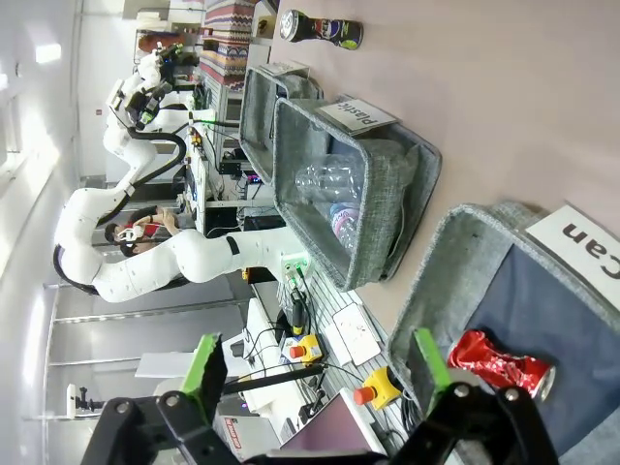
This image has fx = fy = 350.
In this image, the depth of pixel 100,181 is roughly 196in.
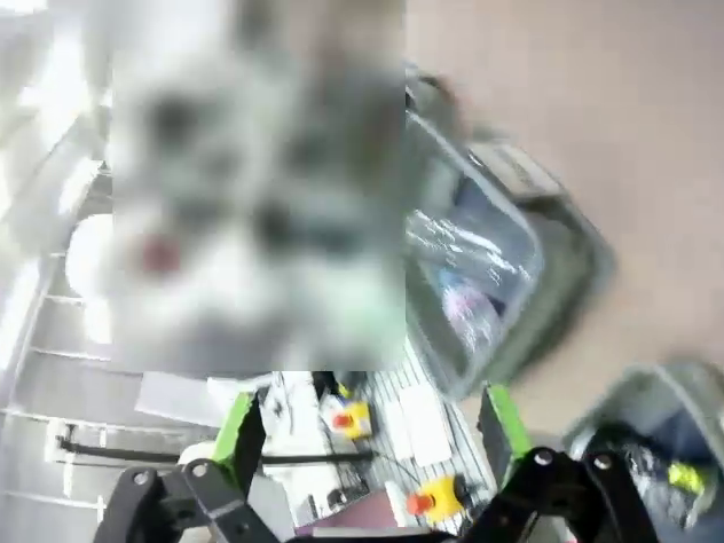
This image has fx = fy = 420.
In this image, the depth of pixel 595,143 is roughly 15in.
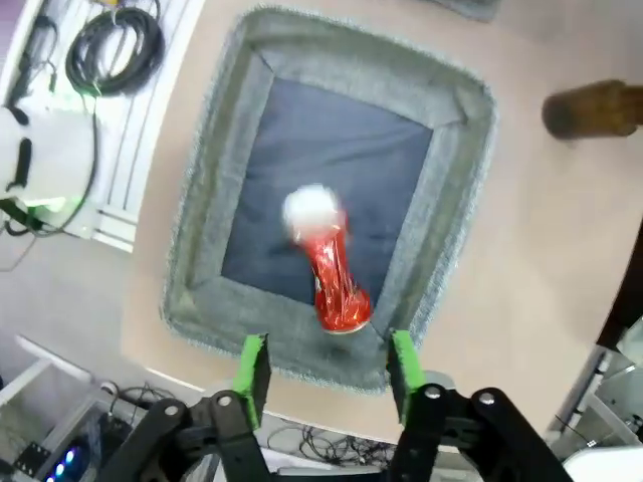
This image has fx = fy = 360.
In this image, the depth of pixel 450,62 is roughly 9in.
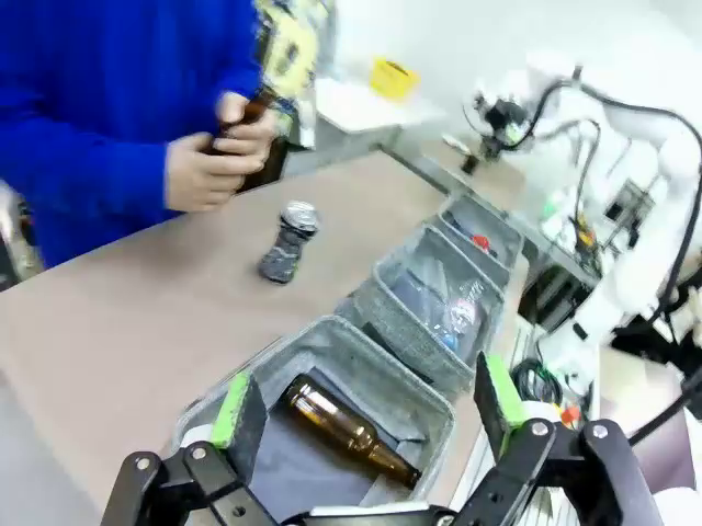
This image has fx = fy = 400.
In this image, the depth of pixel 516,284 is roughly 39in.
